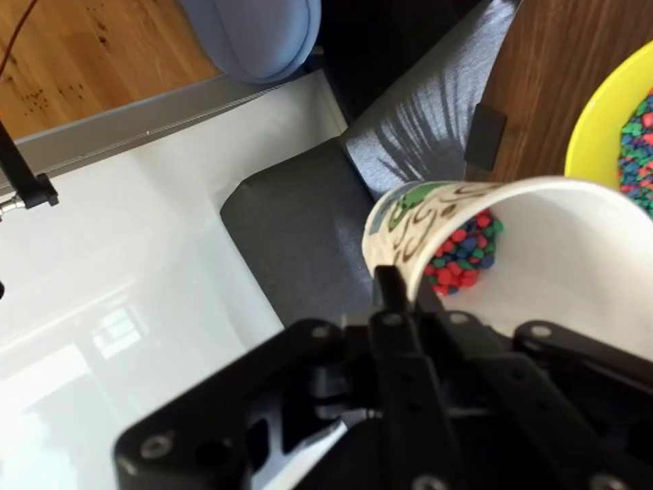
depth of the cup at (405, 221)
Options: 0.19 m | 0.41 m | 0.88 m
Answer: 0.19 m
Next, the distance between the cup at (405, 221) and the spot at pixel (351, 252).
Options: 0.55 m | 2.03 m | 0.85 m | 1.31 m
Answer: 1.31 m
How far away from the viewer does the spot at pixel (94, 243) sit?
Options: 1.57 m | 3.02 m | 5.79 m | 0.82 m
Answer: 1.57 m
